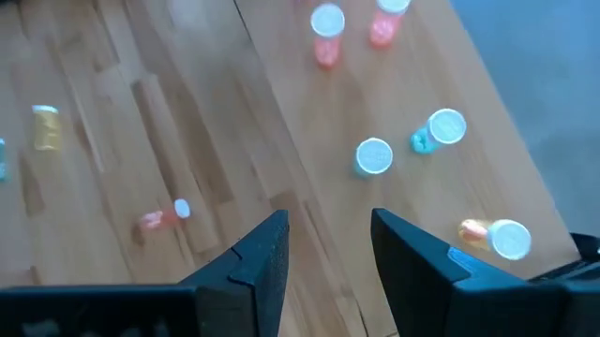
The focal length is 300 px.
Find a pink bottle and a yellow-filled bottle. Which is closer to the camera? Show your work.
Pink bottle: at (386, 32), depth ≈ 27.6 cm
Yellow-filled bottle: at (47, 141), depth ≈ 45.5 cm
Compare the depths: 27.6 < 45.5
Closer: pink bottle
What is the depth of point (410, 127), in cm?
28.6
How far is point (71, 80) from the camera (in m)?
0.470
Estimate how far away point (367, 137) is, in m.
0.287
